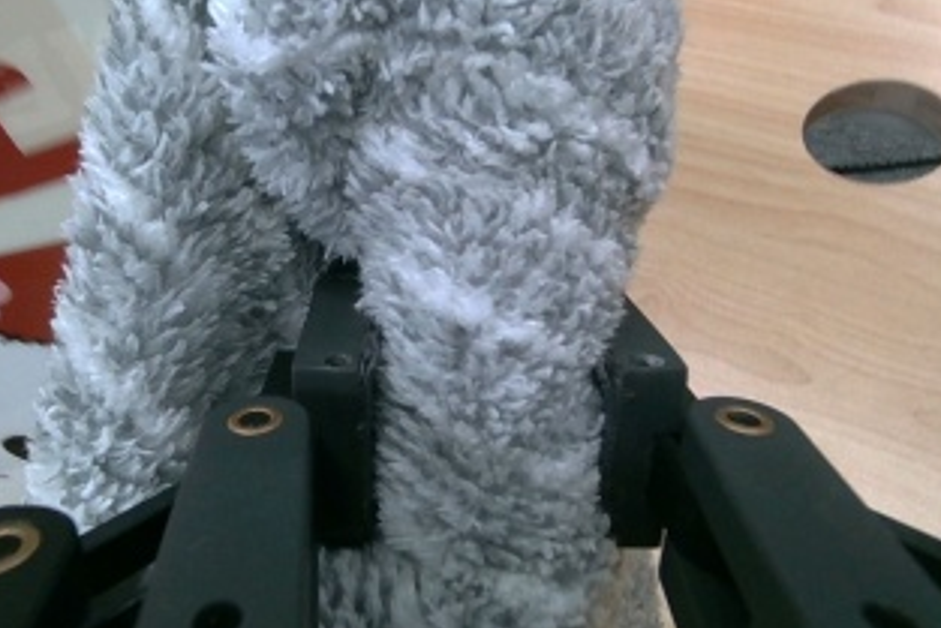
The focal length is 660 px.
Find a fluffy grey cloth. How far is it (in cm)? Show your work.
Position in the image: (419, 205)
Endpoints: (70, 233), (622, 303)
Size in pixels = sqrt((622 - 70)^2 + (303 - 233)^2) = 556 px
Real size ≈ 6.9 cm
Depth = focal length * real size / size in pixels = 660 * 6.9 / 556 = 8.2 cm
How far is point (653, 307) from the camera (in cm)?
24.4
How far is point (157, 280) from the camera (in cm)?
8.2
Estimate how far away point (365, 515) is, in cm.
7.7
